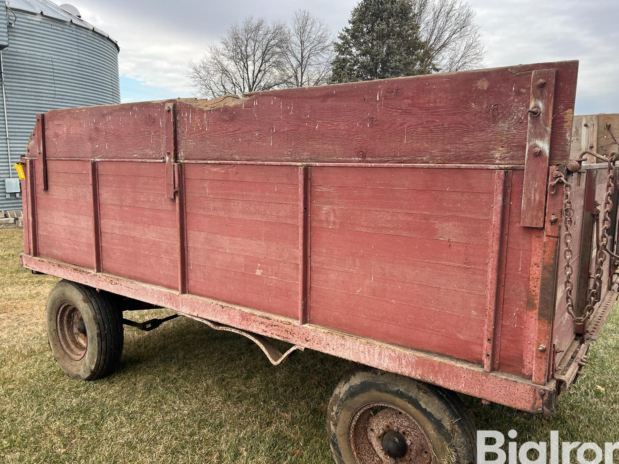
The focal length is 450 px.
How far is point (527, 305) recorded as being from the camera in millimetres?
2057

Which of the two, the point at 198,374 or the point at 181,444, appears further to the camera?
the point at 198,374

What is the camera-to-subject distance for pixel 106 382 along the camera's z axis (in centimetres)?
437

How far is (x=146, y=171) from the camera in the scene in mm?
3605

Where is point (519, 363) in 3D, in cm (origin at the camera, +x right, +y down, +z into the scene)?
(98, 62, 212)

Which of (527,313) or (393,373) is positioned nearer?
(527,313)

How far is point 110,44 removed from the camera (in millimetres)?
17401

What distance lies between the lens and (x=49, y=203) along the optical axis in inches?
179

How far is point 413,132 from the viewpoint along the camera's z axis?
2.29 m

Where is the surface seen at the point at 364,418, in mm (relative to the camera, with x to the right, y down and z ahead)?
(337, 1139, 2764)

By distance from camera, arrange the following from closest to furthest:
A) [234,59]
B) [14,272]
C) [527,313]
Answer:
[527,313] < [14,272] < [234,59]

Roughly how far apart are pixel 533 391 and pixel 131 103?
11.0ft

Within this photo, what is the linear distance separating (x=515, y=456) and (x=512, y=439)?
196 millimetres

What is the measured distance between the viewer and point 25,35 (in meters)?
14.3

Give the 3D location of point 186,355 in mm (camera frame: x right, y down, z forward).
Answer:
(-1350, 1359, 5005)

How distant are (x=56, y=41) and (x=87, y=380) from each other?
14.5 m

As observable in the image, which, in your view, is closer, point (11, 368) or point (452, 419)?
point (452, 419)

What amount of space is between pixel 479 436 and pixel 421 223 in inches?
74.8

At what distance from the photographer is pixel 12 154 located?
14602 mm

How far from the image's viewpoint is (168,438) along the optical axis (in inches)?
136

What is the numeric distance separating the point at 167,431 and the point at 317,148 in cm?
251

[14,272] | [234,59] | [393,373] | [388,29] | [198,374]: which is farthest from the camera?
[234,59]

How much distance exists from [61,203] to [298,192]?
2.88m
